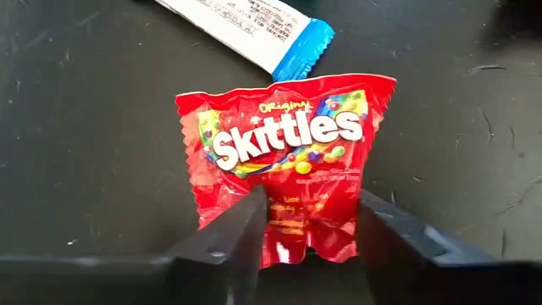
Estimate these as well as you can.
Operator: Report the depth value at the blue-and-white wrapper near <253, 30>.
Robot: Its depth is about 0.105 m.
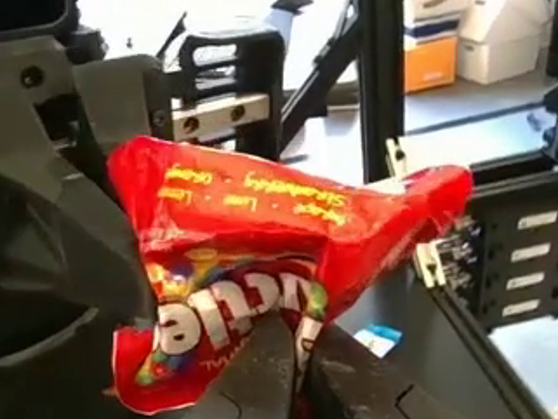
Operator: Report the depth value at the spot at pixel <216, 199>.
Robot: Its depth is about 0.108 m.
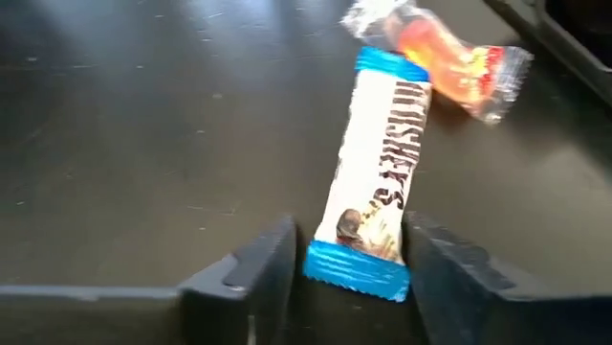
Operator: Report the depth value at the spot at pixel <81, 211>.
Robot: Its depth is about 0.111 m.
